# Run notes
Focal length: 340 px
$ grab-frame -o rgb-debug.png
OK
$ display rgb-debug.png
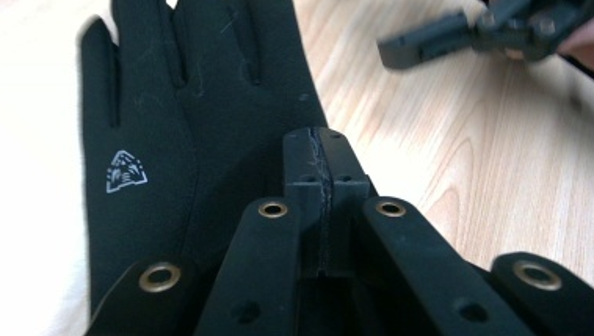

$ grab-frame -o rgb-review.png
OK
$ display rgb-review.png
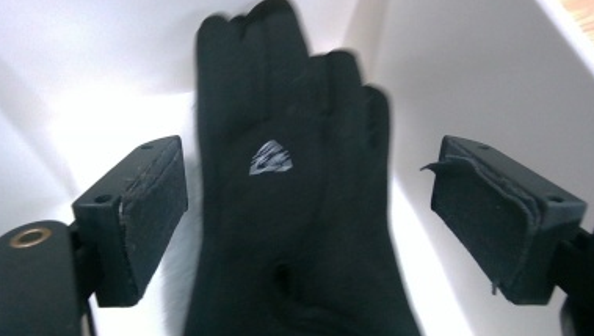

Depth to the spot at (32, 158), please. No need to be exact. 18 cm.
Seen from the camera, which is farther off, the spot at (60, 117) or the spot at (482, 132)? The spot at (60, 117).
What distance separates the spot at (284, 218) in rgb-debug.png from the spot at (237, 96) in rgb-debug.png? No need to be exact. 11 cm.
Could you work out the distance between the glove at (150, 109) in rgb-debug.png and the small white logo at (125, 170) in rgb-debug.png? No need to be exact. 3 cm.
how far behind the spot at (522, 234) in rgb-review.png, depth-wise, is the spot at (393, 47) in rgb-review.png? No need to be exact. 13 cm.
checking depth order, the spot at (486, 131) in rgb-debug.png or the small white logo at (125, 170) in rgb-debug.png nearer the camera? The small white logo at (125, 170) in rgb-debug.png.
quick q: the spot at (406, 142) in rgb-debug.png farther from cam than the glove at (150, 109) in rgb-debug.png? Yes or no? Yes.
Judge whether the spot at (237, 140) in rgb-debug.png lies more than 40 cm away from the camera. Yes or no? No.
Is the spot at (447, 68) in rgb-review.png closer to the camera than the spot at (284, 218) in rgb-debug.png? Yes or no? No.
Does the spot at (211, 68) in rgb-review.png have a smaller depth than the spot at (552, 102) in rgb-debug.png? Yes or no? Yes.
